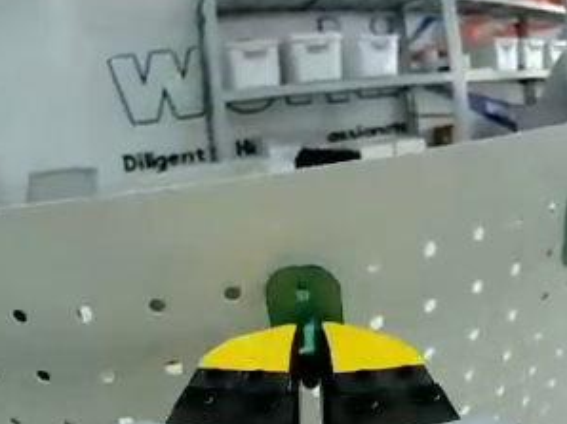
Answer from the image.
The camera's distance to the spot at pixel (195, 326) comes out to 5 inches.
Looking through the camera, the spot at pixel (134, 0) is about 88 inches away.
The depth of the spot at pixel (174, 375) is 5 inches.
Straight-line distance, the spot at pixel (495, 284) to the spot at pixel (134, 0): 106 inches.
